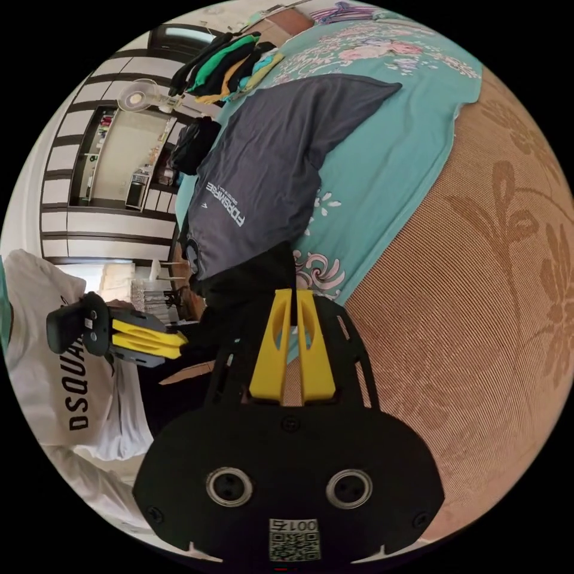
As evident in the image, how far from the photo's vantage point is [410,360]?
191mm

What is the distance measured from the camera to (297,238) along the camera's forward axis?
0.301 meters

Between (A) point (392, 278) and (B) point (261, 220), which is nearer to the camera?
(A) point (392, 278)

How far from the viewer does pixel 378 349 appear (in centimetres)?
22.0

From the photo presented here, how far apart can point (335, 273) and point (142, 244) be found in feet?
11.384

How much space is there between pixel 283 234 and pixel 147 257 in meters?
3.427

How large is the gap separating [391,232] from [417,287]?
3.28 inches

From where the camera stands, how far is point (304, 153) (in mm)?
275

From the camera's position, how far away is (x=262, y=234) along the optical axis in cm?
35.3

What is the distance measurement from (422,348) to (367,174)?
0.897ft

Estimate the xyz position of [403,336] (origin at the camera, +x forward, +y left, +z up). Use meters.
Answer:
(0.199, -0.161, -0.059)

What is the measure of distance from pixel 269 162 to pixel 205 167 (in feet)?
1.512

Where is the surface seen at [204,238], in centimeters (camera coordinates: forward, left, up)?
(53.4, 29.7, 19.6)

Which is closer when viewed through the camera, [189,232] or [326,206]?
[326,206]

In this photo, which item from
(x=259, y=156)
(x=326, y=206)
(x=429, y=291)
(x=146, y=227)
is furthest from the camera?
(x=146, y=227)

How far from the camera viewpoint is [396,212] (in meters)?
0.194

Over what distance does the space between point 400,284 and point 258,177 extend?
0.398 metres

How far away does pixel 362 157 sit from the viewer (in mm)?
213

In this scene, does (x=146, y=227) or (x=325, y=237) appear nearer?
(x=325, y=237)

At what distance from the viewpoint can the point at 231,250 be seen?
0.424 metres

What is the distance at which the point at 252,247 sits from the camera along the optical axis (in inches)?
14.67

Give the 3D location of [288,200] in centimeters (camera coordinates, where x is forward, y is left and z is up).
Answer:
(30.6, -0.1, 18.7)

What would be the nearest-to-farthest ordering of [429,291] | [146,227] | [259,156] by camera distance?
1. [429,291]
2. [259,156]
3. [146,227]
